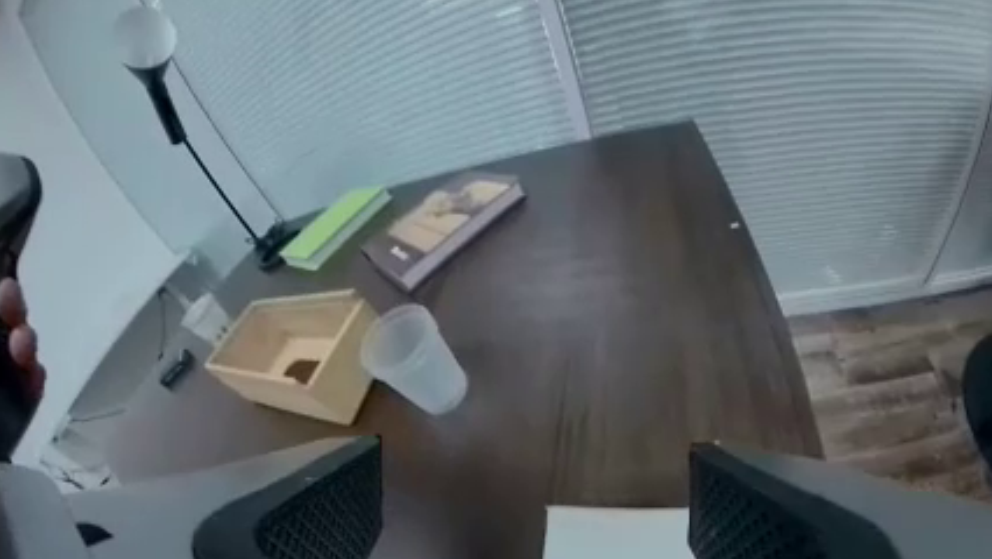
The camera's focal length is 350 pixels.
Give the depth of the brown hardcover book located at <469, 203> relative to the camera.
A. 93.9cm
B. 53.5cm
B
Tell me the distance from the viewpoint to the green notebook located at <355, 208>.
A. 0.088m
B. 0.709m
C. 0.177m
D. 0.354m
B
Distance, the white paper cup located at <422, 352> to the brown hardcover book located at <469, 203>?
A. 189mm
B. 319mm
B
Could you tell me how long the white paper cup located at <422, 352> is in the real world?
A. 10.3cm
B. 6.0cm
A
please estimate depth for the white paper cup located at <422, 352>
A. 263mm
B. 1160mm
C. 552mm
A
